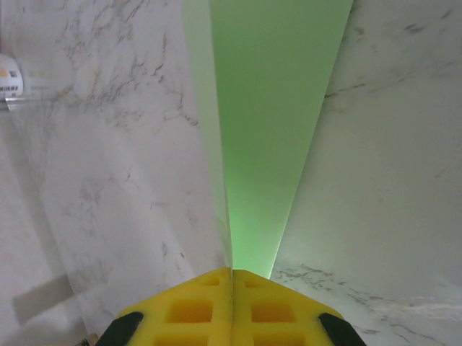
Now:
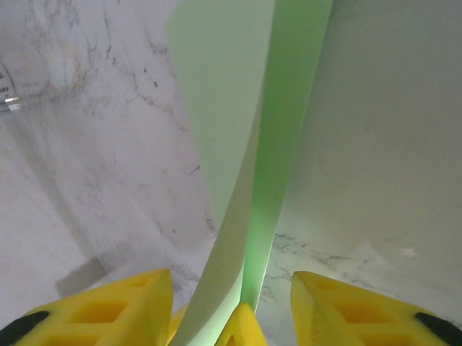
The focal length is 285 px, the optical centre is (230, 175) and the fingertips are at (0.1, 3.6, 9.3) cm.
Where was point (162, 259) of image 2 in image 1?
[156, 283]
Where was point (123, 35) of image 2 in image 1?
[182, 56]
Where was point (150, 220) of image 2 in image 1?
[154, 241]
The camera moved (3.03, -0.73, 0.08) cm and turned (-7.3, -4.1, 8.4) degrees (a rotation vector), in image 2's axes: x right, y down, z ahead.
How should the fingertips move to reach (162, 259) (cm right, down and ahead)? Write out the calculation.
Same point in image 1: (156, 283)
Lens distortion: small
With the camera's turn undone = (156, 283) rotated by (7.3, 4.1, -8.4) degrees = (193, 250)
Shift in x = 193 - 162 = 31 px
Pixels from centre = 193 - 230 = -37 px
Depth = (focal length * move right - pixels from centre * move ahead) / shift = (285 * 3.03 - (-37) * 0.08) / 31 = (863.55 - (-2.96)) / 31 = 866.51 / 31 = 28.0 cm
Right of the camera = (x - centre x) * depth / focal length = (162 - 230) * 28.0 / 285 = -6.7 cm
Down from the camera = (y - centre y) * depth / focal length = (259 - 175) * 28.0 / 285 = 8.3 cm
Offset = (right, down, depth) - fingertips = (-6.7, 8.3, 28.0) - (0.1, 3.6, 9.3) = (-6.8, 4.7, 18.7) cm
Is that point where the fingertips would close? no
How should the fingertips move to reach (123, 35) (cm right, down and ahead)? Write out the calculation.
Same point in image 1: (182, 56)
Lens distortion: small
With the camera's turn undone = (182, 56) rotated by (7.3, 4.1, -8.4) degrees = (180, 20)
Shift in x = 180 - 123 = 57 px
Pixels from centre = 180 - 230 = -50 px
Depth = (focal length * move right - pixels from centre * move ahead) / shift = (285 * 3.03 - (-50) * 0.08) / 57 = (863.55 - (-4)) / 57 = 867.55 / 57 = 15.2 cm
Right of the camera = (x - centre x) * depth / focal length = (123 - 230) * 15.2 / 285 = -5.7 cm
Down from the camera = (y - centre y) * depth / focal length = (35 - 175) * 15.2 / 285 = -7.5 cm
Offset = (right, down, depth) - fingertips = (-5.7, -7.5, 15.2) - (0.1, 3.6, 9.3) = (-5.8, -11.1, 5.9) cm
Is that point where the fingertips would close? no
